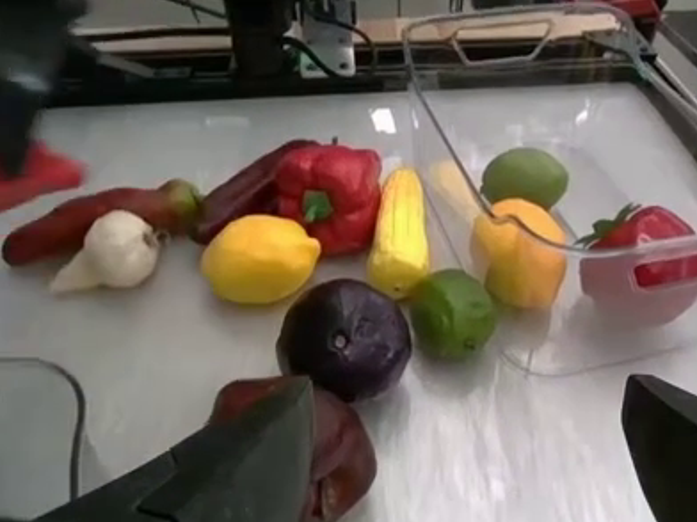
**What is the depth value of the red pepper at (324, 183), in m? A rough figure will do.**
0.38 meters.

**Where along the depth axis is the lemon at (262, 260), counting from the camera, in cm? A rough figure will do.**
34 centimeters.

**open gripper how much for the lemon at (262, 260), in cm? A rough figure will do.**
7 centimeters.

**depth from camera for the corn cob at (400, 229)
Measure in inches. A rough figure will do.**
14 inches.

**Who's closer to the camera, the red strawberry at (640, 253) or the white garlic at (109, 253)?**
The red strawberry.

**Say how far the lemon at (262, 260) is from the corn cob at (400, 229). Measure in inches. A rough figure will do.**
3 inches.

